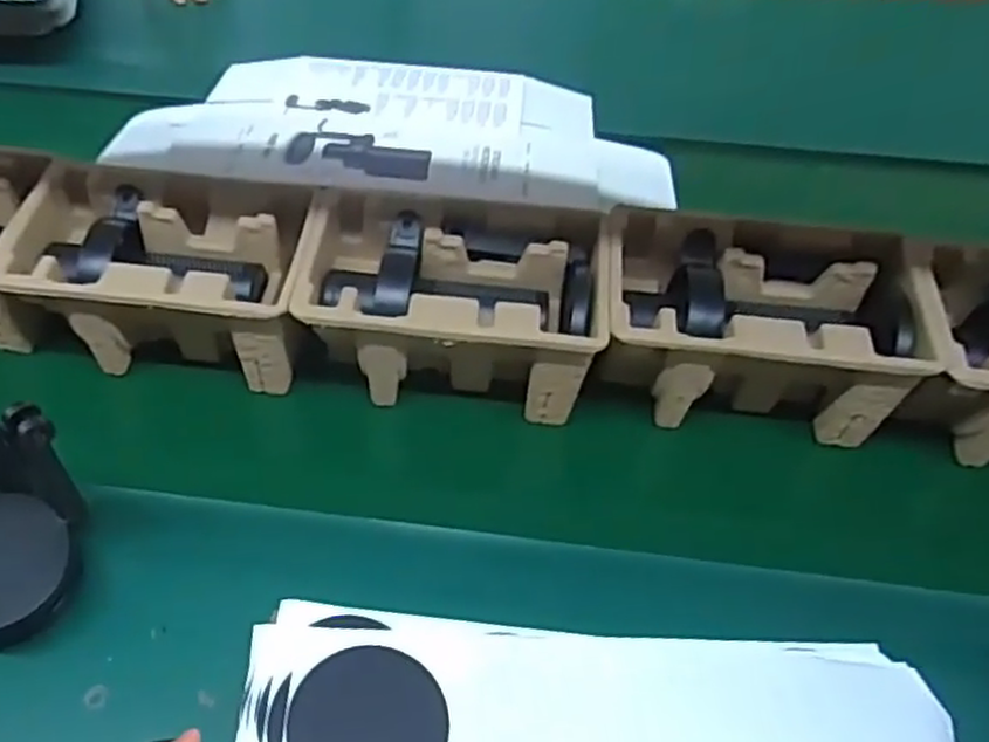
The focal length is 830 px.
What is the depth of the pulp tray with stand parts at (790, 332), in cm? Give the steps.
Edges: (608, 319), (939, 355)
True size ≈ 25.3 cm
Apparent size = √((939 - 608)² + (355 - 319)²) = 333 px
Distance = focal length · true size / apparent size = 830 · 25.3 / 333 = 63.1 cm
